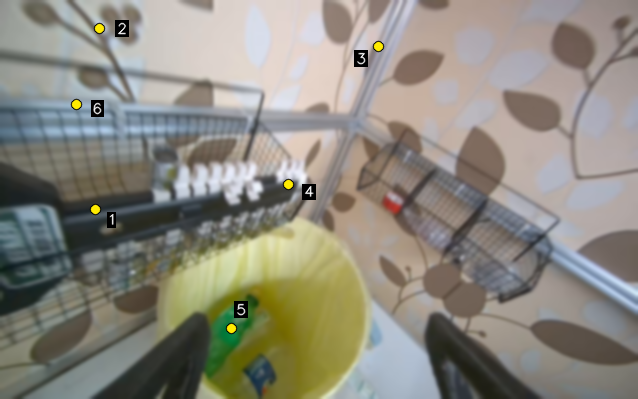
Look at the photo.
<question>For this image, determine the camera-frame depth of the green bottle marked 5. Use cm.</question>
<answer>Looks like 41.2cm.</answer>
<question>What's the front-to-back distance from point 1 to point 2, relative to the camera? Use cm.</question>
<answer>I'd say 5.9cm.</answer>
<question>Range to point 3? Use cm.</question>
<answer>56.5cm from the camera.</answer>
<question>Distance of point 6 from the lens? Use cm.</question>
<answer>Point 6 sits about 22.2cm away.</answer>
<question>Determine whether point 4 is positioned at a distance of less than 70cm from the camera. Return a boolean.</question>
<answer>true</answer>
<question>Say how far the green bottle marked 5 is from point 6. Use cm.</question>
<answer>About 37.4cm.</answer>
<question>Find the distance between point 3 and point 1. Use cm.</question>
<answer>63.1cm</answer>
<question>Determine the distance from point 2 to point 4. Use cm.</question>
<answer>That's roughly 23.7cm.</answer>
